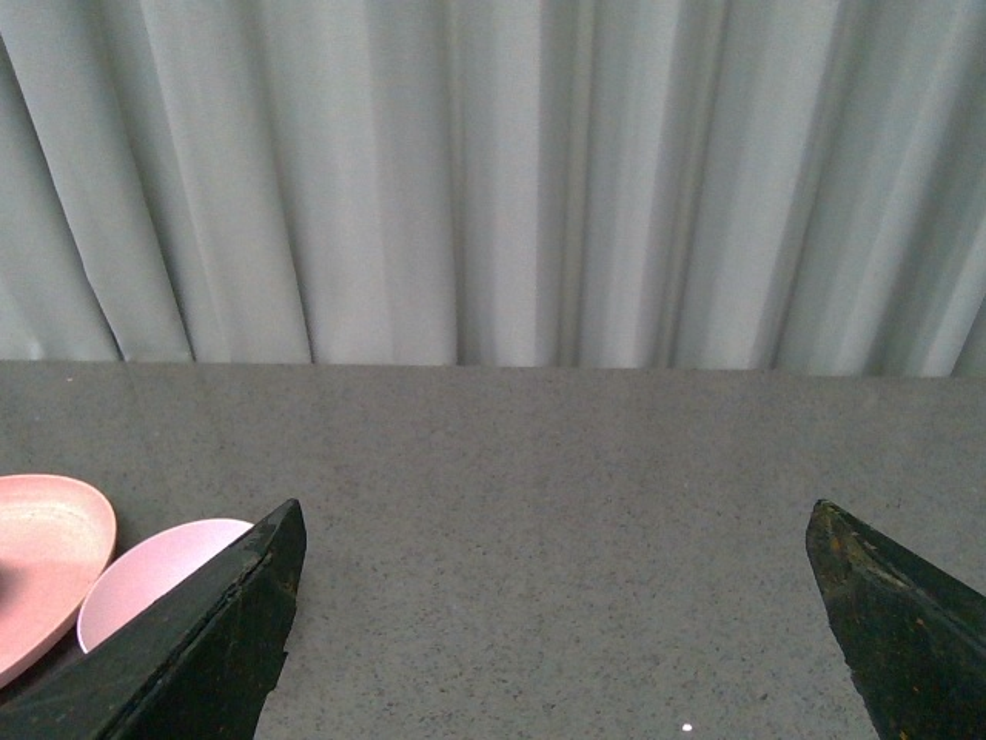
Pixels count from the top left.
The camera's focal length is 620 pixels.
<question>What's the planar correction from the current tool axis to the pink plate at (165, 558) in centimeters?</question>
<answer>left: 23.8 / down: 25.4</answer>
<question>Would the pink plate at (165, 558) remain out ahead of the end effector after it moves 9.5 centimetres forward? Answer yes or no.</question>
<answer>Yes.</answer>
